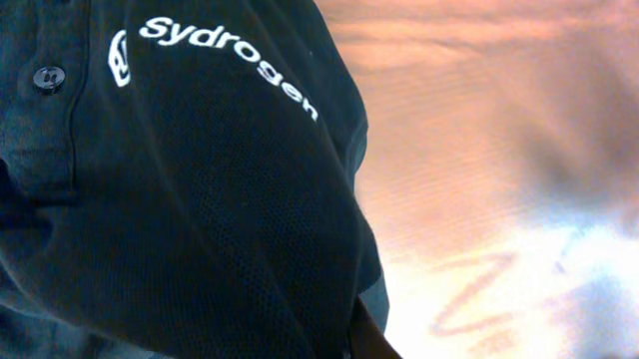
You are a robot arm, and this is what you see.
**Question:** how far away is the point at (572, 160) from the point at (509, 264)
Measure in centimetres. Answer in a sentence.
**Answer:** The distance from the point at (509, 264) to the point at (572, 160) is 11 centimetres.

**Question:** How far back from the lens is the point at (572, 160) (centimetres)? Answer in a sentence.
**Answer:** From where the picture was taken, the point at (572, 160) is about 30 centimetres away.

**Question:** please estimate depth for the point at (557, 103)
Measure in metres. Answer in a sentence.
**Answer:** In this image, the depth of the point at (557, 103) is roughly 0.28 metres.

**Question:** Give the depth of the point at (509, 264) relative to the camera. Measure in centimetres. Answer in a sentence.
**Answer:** The distance from the camera to the point at (509, 264) is 30 centimetres.

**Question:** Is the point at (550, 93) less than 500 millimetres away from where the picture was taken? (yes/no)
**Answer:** Yes

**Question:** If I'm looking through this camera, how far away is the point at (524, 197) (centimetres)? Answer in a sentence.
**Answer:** In this image, the depth of the point at (524, 197) is roughly 29 centimetres.

